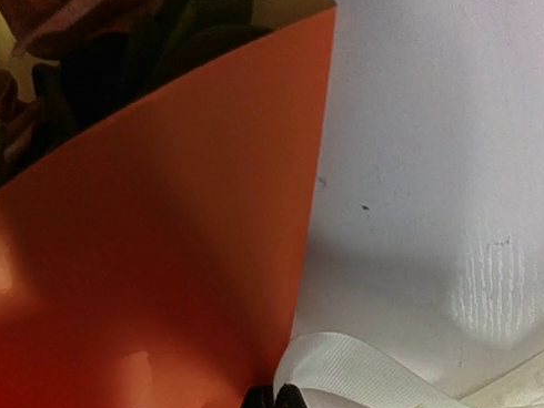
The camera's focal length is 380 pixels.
Operator: distance from camera to the point at <231, 63>?
A: 2.6 cm B: 7.4 cm C: 3.7 cm D: 5.2 cm
Robot: B
Operator: Tell me how far it is between the point at <370, 131> and the point at <275, 213>.
A: 1.0 cm B: 3.1 cm C: 1.7 cm
Robot: B
Operator: What is the depth value of the point at <502, 405>?
A: 10.2 cm B: 4.9 cm C: 2.3 cm D: 21.5 cm
Robot: A
Operator: Guess how far the point at <421, 99> is from the lens.
A: 1.6 cm B: 8.7 cm C: 2.8 cm D: 4.9 cm
Robot: B
